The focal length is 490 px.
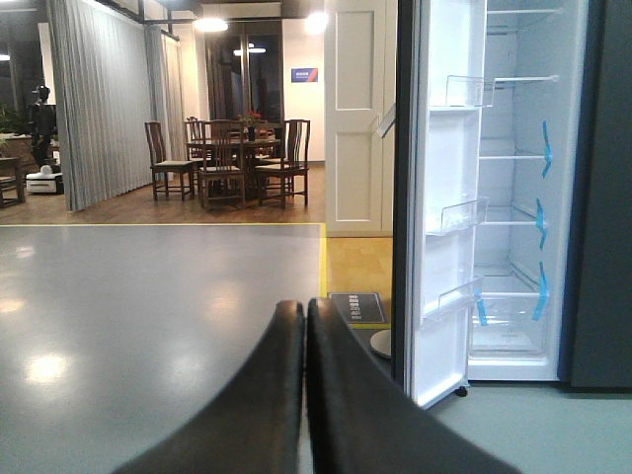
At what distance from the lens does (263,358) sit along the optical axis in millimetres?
89

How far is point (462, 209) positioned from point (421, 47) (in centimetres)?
53.1

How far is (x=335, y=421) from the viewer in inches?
2.81

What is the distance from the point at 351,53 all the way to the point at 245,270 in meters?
1.985

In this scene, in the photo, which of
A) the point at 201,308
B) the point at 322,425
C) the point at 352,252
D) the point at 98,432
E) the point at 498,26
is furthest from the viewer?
the point at 352,252

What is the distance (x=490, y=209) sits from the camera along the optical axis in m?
2.208

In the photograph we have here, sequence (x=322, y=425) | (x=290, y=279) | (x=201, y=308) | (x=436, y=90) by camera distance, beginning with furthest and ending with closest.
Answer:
(x=290, y=279) → (x=201, y=308) → (x=436, y=90) → (x=322, y=425)

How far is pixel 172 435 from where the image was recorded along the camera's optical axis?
0.070m

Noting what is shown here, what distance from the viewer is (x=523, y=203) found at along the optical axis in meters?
2.061

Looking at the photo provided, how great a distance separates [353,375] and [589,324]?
1.962 meters

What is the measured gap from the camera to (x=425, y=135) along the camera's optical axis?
4.571 feet

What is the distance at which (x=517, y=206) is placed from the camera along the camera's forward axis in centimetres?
211.7

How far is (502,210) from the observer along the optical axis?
2201 millimetres

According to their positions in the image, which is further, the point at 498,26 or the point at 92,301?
the point at 92,301

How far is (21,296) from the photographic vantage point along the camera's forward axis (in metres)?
2.976

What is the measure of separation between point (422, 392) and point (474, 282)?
408 mm

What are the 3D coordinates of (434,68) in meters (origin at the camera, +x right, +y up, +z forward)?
(0.373, 0.413, 1.407)

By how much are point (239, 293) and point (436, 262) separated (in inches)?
63.44

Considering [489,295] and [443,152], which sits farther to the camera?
[489,295]

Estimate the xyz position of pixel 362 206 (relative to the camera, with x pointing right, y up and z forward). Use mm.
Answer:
(506, 53, 4238)

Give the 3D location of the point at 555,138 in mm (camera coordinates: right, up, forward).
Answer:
(911, 269, 1792)

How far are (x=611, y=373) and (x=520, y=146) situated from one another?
0.936 metres

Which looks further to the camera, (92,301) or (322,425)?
(92,301)
